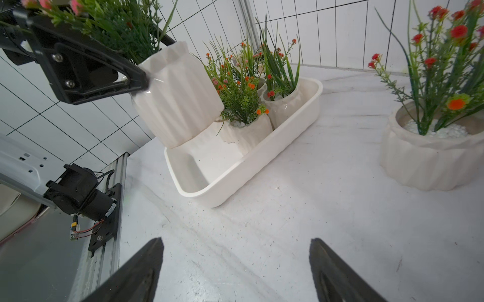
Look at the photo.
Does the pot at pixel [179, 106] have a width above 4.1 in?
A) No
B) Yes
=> A)
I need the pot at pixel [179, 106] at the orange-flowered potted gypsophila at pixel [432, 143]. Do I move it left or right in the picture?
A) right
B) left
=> A)
